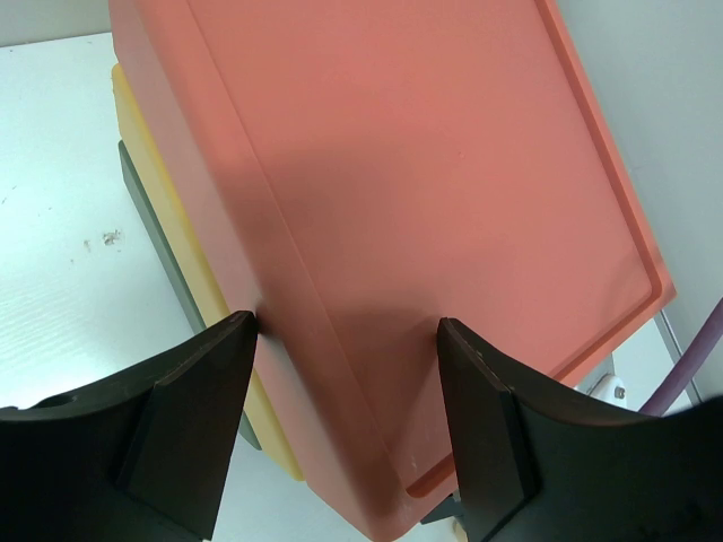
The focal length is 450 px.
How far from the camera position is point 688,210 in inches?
22.27

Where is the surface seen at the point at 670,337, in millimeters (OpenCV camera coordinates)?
(407, 82, 578)

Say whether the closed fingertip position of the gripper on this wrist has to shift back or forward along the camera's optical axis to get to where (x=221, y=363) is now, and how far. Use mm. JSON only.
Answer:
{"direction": "back", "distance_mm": 33}

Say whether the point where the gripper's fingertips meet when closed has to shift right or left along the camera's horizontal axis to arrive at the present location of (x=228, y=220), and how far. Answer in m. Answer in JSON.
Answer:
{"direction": "left", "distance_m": 0.031}

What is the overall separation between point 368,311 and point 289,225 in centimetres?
3.5

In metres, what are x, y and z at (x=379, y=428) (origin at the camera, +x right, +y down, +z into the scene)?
(0.005, 0.046, 0.132)

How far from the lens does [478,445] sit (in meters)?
0.096

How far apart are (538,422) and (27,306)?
0.316m

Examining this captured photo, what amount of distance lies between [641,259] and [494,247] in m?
0.094

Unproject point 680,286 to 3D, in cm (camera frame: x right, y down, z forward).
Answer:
(44.5, 1.5, 61.2)

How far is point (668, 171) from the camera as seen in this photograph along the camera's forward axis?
566 millimetres

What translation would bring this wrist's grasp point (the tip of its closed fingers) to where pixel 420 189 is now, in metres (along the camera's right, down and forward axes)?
(0.026, -0.046, 0.002)

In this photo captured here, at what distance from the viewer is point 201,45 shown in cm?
12.1

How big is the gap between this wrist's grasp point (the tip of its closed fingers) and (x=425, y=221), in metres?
0.044

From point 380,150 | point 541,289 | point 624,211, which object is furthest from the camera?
point 624,211

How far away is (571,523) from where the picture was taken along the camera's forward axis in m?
0.060

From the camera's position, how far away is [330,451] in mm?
130

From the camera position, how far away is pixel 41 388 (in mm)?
271

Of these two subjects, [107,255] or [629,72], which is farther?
[629,72]

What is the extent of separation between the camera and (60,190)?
0.292 m

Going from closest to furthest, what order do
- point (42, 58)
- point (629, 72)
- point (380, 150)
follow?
point (380, 150), point (42, 58), point (629, 72)

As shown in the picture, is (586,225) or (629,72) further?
(629,72)

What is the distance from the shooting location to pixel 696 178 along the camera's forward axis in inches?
21.45

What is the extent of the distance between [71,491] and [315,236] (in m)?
0.086

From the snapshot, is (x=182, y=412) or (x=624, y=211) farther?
(x=624, y=211)

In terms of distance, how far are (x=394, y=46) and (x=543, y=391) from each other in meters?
0.128

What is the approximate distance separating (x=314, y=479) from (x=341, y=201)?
10.4 cm
